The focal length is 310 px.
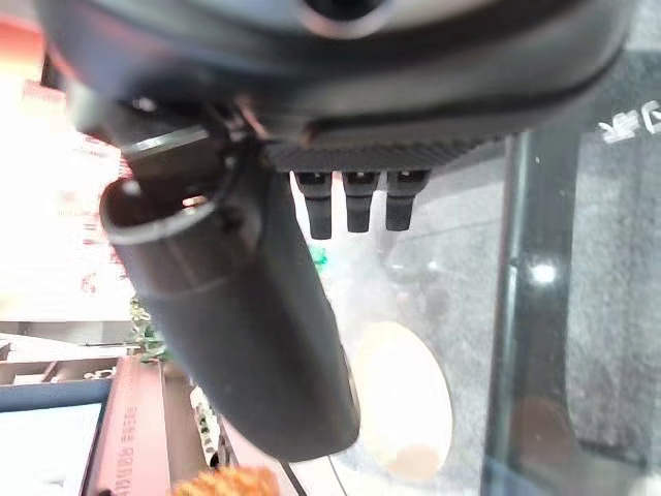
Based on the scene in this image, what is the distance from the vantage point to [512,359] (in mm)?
283

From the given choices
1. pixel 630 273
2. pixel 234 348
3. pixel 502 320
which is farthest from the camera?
pixel 502 320

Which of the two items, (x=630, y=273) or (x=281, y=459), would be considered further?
(x=630, y=273)

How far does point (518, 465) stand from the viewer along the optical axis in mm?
267

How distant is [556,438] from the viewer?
0.809 ft

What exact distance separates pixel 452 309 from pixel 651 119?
22.1cm

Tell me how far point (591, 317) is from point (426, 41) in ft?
0.91

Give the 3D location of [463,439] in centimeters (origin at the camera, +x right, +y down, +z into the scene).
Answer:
(13.4, 18.3, 31.3)

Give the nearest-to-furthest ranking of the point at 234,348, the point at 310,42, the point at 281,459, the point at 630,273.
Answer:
the point at 310,42
the point at 234,348
the point at 281,459
the point at 630,273

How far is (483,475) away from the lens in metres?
0.29

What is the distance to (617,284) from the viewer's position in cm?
22.1

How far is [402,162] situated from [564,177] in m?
0.26

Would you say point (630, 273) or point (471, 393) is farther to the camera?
point (471, 393)

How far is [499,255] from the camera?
0.30 m

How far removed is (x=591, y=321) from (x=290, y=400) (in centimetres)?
26.2

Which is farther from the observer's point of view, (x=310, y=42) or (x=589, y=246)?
(x=589, y=246)

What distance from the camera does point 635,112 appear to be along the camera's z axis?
0.22m

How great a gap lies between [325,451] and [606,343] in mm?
244

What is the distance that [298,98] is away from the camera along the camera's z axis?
48 millimetres

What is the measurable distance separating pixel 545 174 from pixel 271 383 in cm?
29.9

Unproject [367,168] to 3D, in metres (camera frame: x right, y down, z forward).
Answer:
(0.009, -0.022, 0.077)

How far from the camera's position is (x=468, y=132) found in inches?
2.13

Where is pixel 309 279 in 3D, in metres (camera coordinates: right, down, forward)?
(-0.005, 0.005, 0.072)
